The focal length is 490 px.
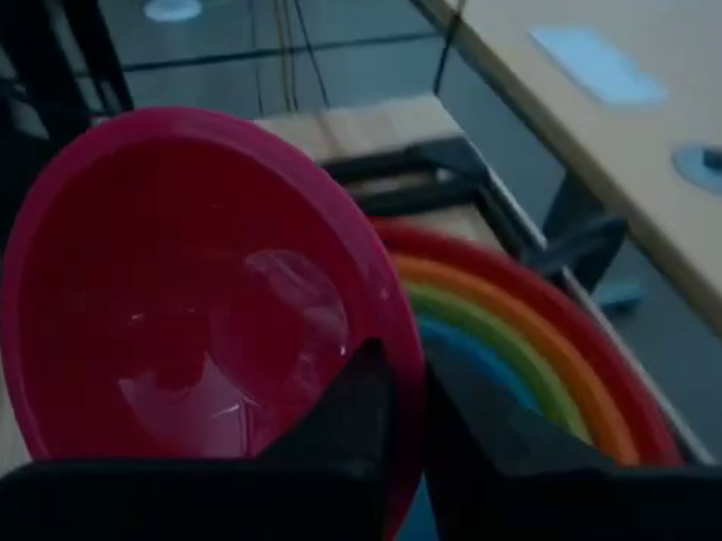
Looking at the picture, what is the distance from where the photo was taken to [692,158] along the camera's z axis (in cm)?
47.2

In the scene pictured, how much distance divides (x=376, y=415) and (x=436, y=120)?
0.513m

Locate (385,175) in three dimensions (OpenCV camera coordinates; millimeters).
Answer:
(24, -93, 480)

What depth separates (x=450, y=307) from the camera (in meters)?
0.286

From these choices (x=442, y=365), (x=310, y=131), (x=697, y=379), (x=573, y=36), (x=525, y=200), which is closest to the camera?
(x=442, y=365)

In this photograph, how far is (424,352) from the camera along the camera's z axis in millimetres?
96

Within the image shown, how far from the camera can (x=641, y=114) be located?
523mm

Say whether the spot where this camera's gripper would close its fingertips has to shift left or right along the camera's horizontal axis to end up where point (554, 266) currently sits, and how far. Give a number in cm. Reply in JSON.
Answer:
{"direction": "right", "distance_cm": 14.4}

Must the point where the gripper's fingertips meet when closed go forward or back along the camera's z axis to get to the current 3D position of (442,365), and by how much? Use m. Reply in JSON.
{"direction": "back", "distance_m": 0.019}

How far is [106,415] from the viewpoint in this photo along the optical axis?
138mm

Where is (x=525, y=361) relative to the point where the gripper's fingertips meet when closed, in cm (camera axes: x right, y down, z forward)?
(8.1, 3.0, 15.7)

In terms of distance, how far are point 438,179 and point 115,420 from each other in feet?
1.281

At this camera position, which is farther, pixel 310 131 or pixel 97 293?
pixel 310 131

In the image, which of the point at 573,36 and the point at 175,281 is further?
the point at 573,36

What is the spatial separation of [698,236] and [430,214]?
0.721 feet

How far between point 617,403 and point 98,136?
0.240 metres

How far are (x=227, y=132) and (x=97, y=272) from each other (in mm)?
64

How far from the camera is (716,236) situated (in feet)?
1.324

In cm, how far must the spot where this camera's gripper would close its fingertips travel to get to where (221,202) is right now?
5.8

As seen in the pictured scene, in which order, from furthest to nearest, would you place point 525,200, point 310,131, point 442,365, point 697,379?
point 310,131
point 525,200
point 697,379
point 442,365

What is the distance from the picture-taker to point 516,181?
0.485 metres

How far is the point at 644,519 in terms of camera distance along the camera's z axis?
3.6 cm

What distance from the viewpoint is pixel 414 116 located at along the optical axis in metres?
0.548

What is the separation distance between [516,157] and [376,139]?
0.484 feet

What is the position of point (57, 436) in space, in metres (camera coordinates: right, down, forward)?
(-0.083, 0.045, 0.130)

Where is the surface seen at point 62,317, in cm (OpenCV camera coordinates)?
(-8.3, 1.3, 13.3)
